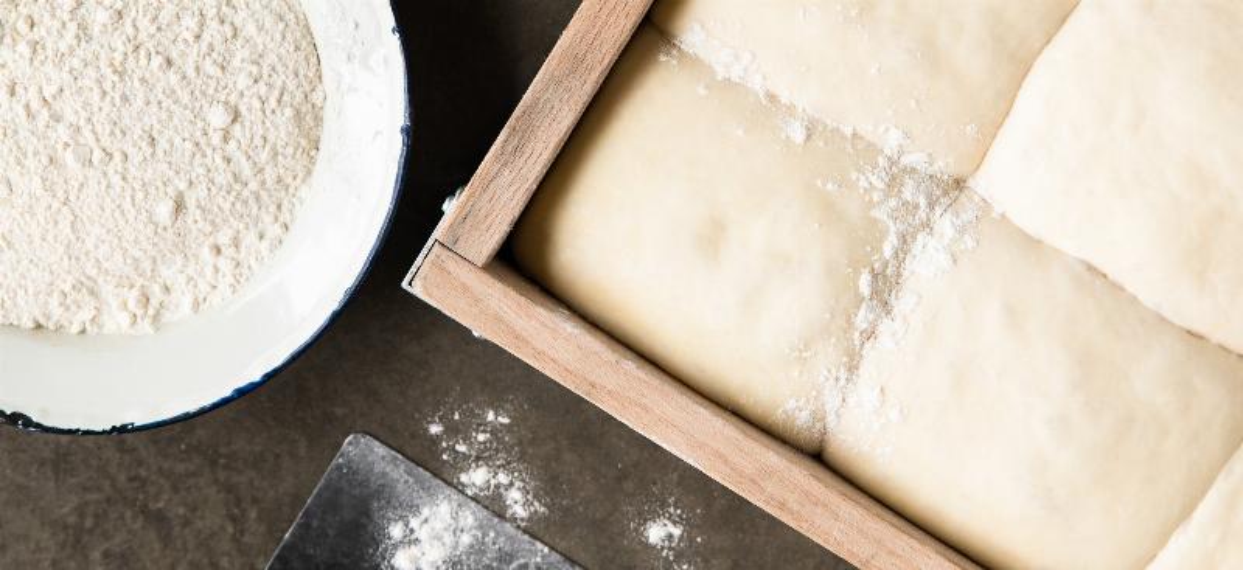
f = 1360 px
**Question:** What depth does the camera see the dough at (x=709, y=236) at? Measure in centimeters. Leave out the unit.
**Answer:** 44.3

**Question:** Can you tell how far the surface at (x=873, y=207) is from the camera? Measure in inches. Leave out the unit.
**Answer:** 17.9

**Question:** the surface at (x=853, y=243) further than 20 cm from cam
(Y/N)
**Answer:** Y

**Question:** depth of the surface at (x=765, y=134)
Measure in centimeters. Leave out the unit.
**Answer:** 45.1

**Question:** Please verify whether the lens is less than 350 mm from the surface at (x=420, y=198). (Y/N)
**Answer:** N

